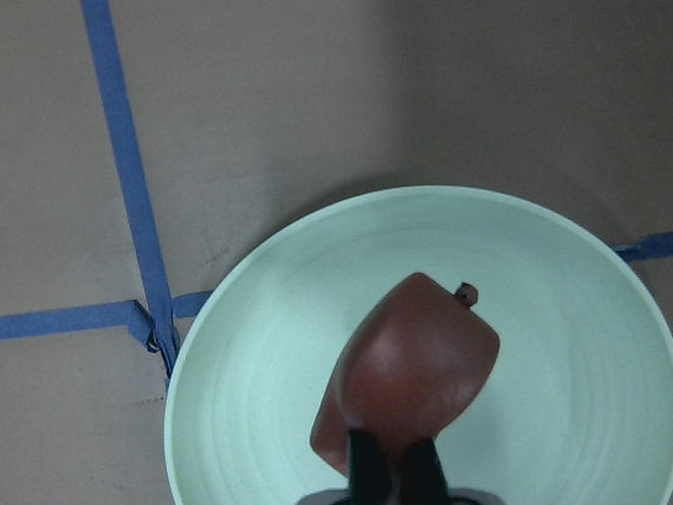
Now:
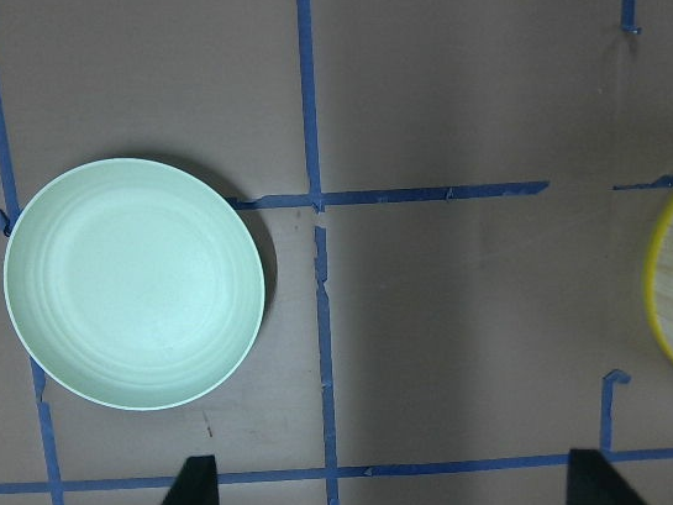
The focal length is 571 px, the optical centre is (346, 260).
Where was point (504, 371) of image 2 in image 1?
out of view
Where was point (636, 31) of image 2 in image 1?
out of view
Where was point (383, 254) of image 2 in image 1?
out of view
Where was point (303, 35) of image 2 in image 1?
out of view
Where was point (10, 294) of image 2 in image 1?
[175, 469]
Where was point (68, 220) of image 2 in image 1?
[274, 314]
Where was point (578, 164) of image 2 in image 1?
out of view
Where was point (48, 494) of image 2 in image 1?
out of view
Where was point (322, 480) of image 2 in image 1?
out of view
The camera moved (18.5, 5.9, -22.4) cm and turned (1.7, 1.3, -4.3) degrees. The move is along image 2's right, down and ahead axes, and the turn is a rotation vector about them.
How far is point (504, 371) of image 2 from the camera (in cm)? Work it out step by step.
Match in image 1: out of view, so can't triangulate
Estimated depth ≈ 49.2 cm
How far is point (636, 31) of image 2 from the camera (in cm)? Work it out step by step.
Match in image 1: out of view, so can't triangulate
Estimated depth ≈ 44.1 cm
